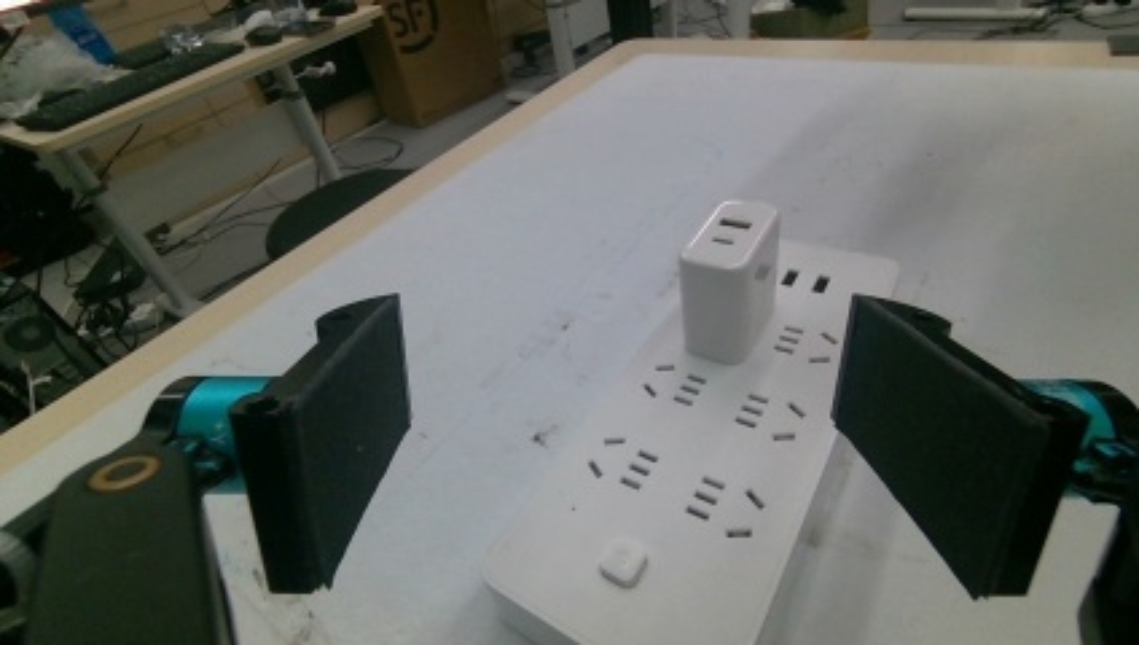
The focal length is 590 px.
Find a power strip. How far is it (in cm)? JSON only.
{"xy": [643, 554], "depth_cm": 18.1}
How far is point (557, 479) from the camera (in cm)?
21.0
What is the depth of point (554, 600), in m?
0.176
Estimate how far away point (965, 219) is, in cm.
33.4
